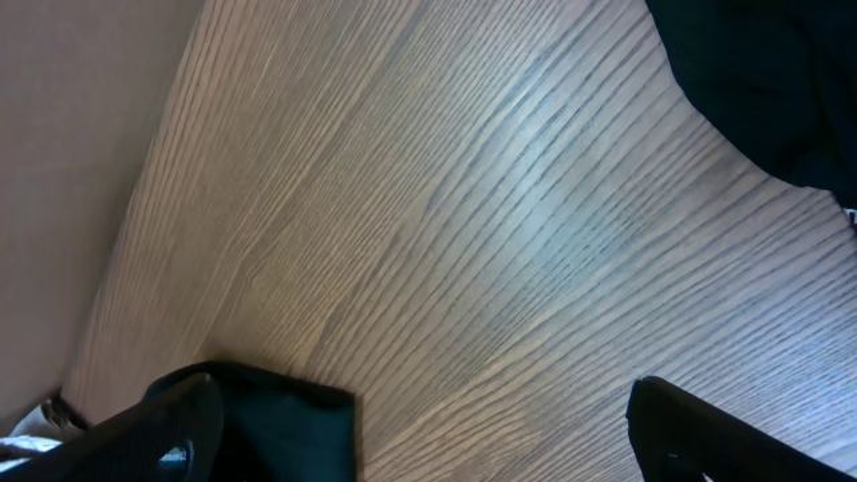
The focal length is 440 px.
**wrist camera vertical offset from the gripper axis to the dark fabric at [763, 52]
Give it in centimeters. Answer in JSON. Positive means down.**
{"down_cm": -6.7}

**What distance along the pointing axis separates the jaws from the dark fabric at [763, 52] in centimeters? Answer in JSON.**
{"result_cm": 16.5}

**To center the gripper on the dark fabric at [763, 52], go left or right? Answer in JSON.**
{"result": "right"}

